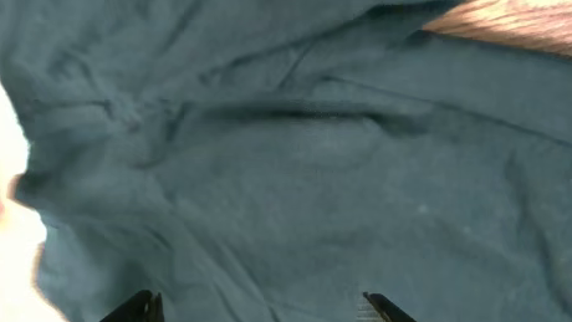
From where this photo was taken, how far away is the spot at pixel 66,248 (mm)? Approximately 389 mm.
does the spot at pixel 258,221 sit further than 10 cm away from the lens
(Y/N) Y.
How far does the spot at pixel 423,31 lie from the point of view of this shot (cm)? Approximately 16.5 cm.
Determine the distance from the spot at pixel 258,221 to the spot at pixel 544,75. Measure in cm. Approximately 16.0 cm.
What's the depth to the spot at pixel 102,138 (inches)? Approximately 12.3 in.
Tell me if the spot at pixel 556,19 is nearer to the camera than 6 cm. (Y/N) N.
